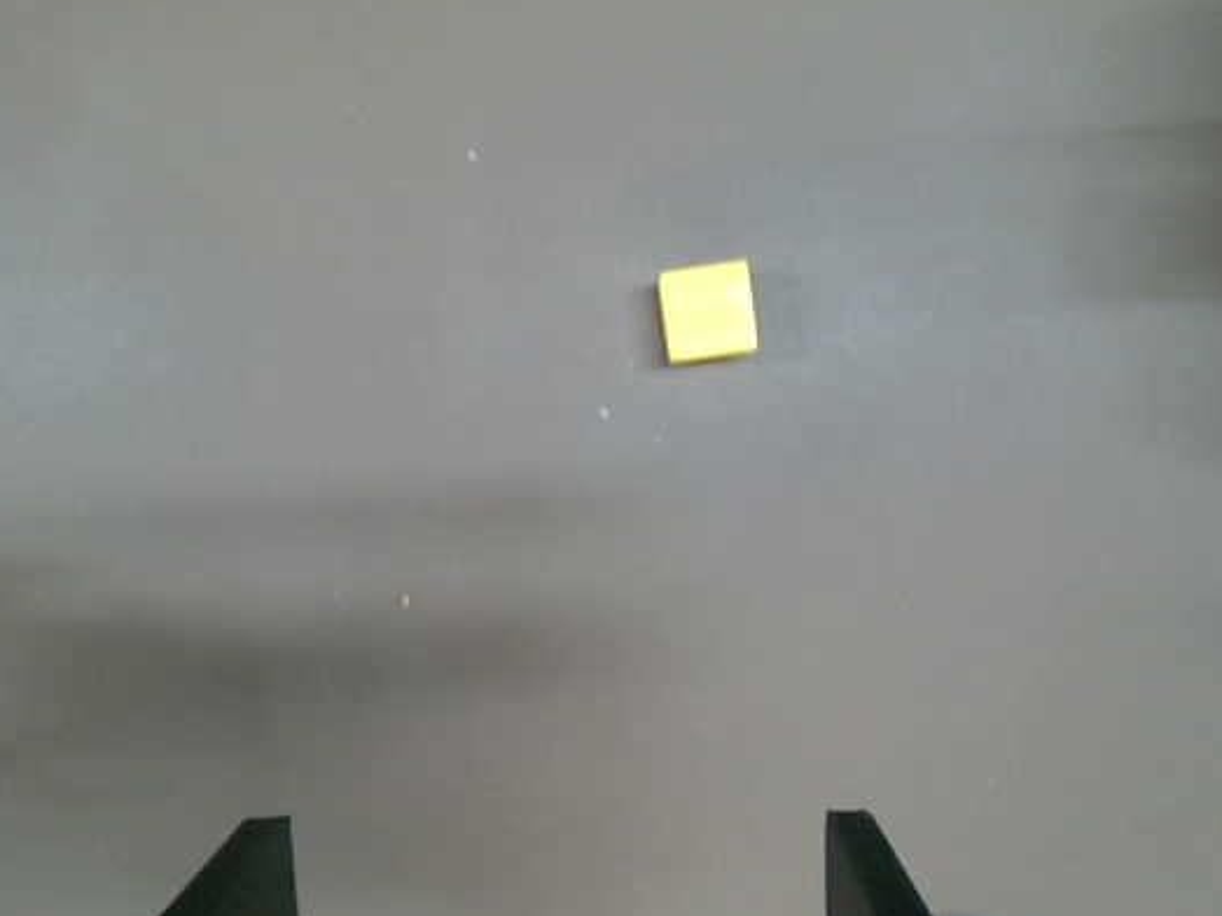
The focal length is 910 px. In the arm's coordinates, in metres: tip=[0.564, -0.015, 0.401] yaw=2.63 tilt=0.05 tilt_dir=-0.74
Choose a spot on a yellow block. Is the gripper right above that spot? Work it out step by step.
Yellow block: pixel (704, 297)
Going straight down, the gripper lands at: (626, 528)
Gap right in the image ≈ 0.047 m
Gap up in the image ≈ 0.135 m
Image right, in the arm's axes = (cos(yaw), sin(yaw)) = (cos(2.63), sin(2.63)) = (-0.872, 0.490)
Image up, in the arm's axes = (-sin(yaw), cos(yaw)) = (-0.490, -0.872)
Move = gap right * image right + gap up * image up = 0.047 * (-0.872, 0.490) + 0.135 * (-0.490, -0.872) = (-0.107, -0.095) m
Goal = tip + move = (0.564, -0.015) + (-0.107, -0.095) = (0.457, -0.110) m
Distance to move = sqrt((-0.107)^2 + (-0.095)^2) = 0.143 m
Lined up (within 0.02 m)? 0.143 >= 0.02, so no
